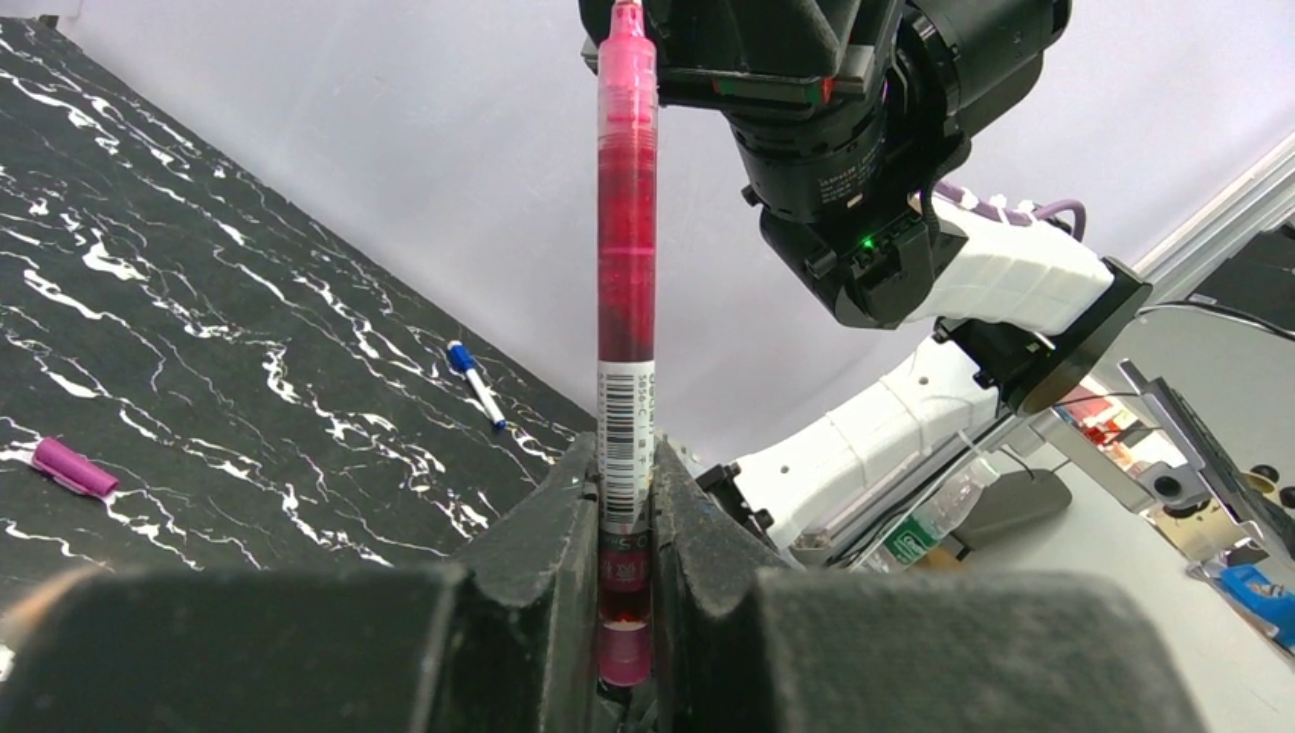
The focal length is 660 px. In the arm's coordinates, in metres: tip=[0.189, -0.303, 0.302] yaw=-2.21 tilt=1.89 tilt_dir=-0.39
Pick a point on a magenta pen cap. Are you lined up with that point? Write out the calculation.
Magenta pen cap: pixel (55, 458)
Spot straight below the gripper: below the image
Error right in the image ~ -0.175 m
Error up in the image ~ 0.162 m
Image right, in the arm's axes = (cos(yaw), sin(yaw)) = (cos(-2.21), sin(-2.21)) = (-0.597, -0.803)
Image up, in the arm's axes = (-sin(yaw), cos(yaw)) = (0.803, -0.597)
Move = error right * image right + error up * image up = -0.175 * (-0.597, -0.803) + 0.162 * (0.803, -0.597) = (0.235, 0.044) m
Target = tip + move = (0.189, -0.303) + (0.235, 0.044) = (0.424, -0.259) m
Length of the move = sqrt(0.235**2 + 0.044**2) = 0.239 m
Lined up (within 0.02 m)? 0.239 >= 0.02, so no
